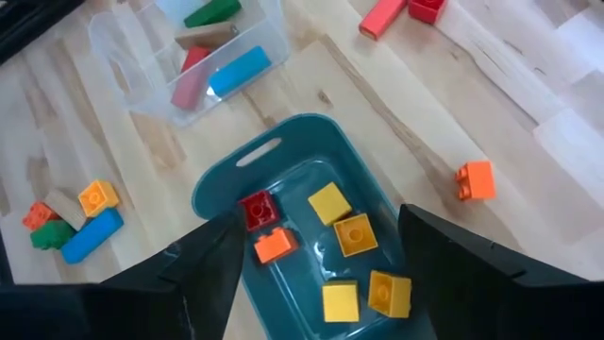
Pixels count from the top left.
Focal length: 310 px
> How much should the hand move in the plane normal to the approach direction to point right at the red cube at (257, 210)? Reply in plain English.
To line the gripper up with the red cube at (257, 210) in its own frame, it should move 2.1 inches to the left and 3.7 inches down.
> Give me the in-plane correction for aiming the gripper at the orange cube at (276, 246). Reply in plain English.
The end effector points straight at the orange cube at (276, 246) after shifting 1.3 inches to the left and 4.4 inches down.
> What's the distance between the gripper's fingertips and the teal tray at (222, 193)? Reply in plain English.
Measured from the fingertips, the teal tray is 7.9 inches away.
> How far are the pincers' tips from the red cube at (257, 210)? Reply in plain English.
From the end effector fingertips to the red cube at (257, 210) it is 8.3 inches.
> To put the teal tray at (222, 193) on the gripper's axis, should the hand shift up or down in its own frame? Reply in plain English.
For pointing at the teal tray at (222, 193), the required vertical shift in the tool frame is down.
